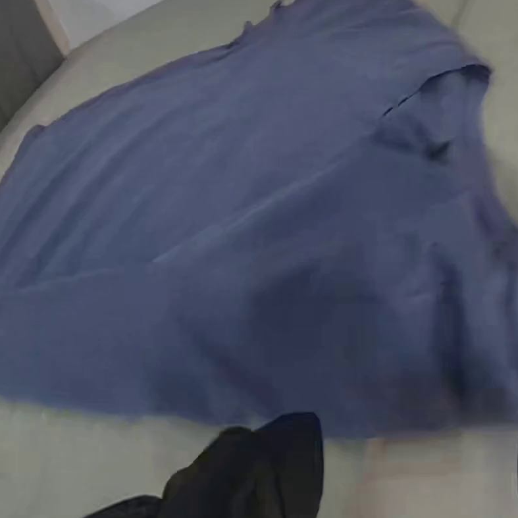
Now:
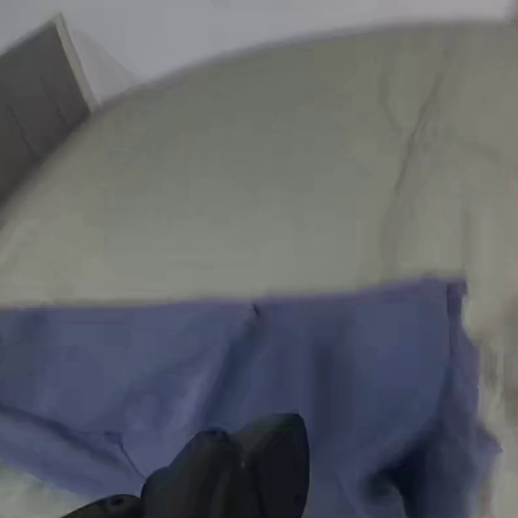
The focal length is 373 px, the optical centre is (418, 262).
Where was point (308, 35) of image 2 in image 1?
out of view
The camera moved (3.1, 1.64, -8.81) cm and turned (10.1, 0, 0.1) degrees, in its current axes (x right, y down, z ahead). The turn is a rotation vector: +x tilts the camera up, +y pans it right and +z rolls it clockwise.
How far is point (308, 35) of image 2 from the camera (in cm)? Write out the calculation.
In image 1: out of view, so can't triangulate
Depth ≈ 88.5 cm
